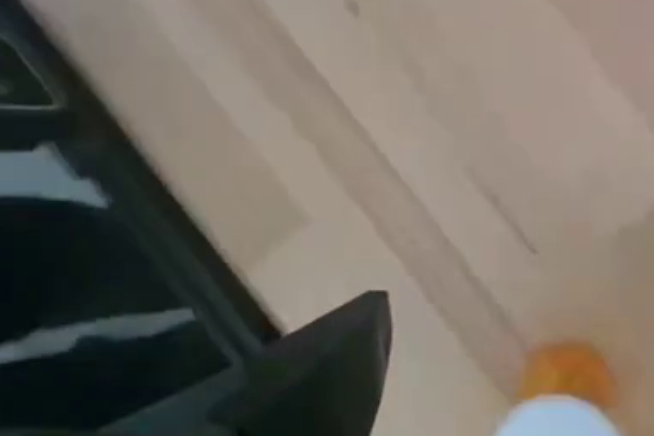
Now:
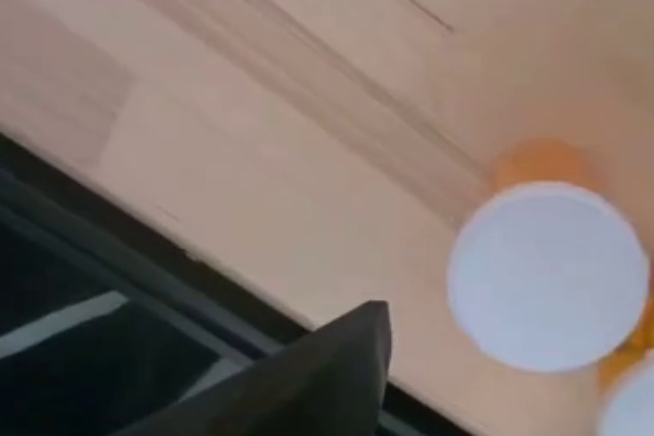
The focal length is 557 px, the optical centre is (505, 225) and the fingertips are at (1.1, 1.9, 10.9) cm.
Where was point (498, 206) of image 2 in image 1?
[533, 408]
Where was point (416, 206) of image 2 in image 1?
[472, 365]
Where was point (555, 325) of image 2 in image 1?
out of view
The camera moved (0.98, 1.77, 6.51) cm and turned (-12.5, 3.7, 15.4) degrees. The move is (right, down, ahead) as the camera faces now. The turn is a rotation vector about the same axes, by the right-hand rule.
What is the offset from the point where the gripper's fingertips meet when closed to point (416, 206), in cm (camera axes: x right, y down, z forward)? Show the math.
In image 1: (472, 365)
Lens distortion: small
Corrected for the turn = (472, 365) rotated by (12.5, -3.7, -15.4) degrees = (459, 251)
Disparity in y = 251 - 206 = 45 px
Pixels from centre = 251 - 225 = 26 px
Depth = (focal length * move down - pixels from centre * move ahead) / disparity = (557 * 1.77 - 26 * 6.51) / 45 = (985.89 - 169.26) / 45 = 816.63 / 45 = 18.1 cm
Right of the camera = (x - centre x) * depth / focal length = (416 - 505) * 18.1 / 557 = -2.9 cm
Down from the camera = (y - centre y) * depth / focal length = (206 - 225) * 18.1 / 557 = -0.6 cm
Offset = (right, down, depth) - fingertips = (-2.9, -0.6, 18.1) - (1.1, 1.9, 10.9) = (-4.0, -2.5, 7.2) cm
Between the fingers? no
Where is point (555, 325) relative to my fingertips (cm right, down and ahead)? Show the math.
In image 1: out of view, so can't triangulate
Depth: about 13.1 cm
Right of the camera = (x - centre x) * depth / focal length = (555 - 505) * 13.1 / 557 = 1.2 cm
Down from the camera = (y - centre y) * depth / focal length = (325 - 225) * 13.1 / 557 = 2.4 cm
Offset = (right, down, depth) - fingertips = (1.2, 2.4, 13.1) - (1.1, 1.9, 10.9) = (0.1, 0.5, 2.2) cm
Between the fingers? no
